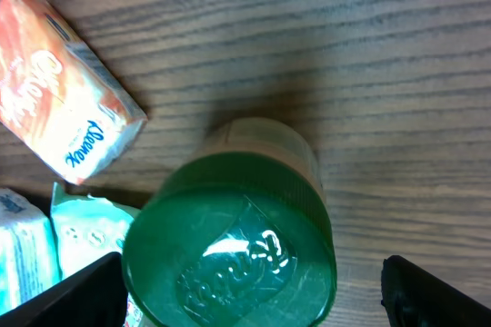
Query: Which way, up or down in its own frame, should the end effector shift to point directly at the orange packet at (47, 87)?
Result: up
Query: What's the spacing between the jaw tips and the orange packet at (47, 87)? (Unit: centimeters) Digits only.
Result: 12
